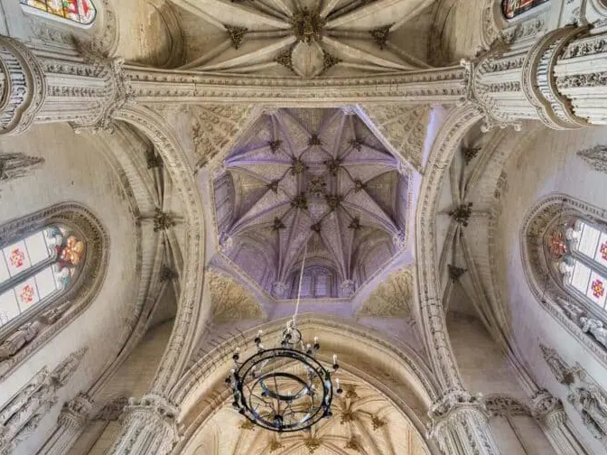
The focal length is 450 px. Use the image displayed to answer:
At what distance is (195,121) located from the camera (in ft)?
41.5

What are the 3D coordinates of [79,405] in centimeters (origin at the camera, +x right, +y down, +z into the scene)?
(-550, 438, 1076)

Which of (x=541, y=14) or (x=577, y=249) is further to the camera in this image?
(x=577, y=249)

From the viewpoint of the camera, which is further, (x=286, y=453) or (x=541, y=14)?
(x=286, y=453)

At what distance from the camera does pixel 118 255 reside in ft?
41.7

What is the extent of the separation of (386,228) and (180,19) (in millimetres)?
9879

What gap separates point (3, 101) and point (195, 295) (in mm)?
7764

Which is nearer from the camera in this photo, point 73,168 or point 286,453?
point 73,168

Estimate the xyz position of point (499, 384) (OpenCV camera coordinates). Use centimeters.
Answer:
(511, 409, 1159)

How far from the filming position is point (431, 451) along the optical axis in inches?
394

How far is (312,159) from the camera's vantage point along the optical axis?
17738 millimetres

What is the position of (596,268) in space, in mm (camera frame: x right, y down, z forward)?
(6497, 920, 9949)

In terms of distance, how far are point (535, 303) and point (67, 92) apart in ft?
38.1

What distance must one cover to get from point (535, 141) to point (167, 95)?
30.9ft

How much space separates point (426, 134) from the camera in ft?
41.3

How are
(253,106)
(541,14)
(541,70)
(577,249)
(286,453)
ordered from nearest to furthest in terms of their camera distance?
(541,70) → (541,14) → (577,249) → (253,106) → (286,453)

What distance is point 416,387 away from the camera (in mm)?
11492

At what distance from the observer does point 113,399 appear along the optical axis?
37.5 ft

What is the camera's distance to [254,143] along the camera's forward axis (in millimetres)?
16719

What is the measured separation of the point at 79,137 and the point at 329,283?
10.1 m

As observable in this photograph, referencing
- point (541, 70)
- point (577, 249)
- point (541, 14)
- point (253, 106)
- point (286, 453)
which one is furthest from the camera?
point (286, 453)

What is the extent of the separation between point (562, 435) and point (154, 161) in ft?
41.1

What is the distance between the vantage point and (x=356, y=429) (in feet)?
56.1
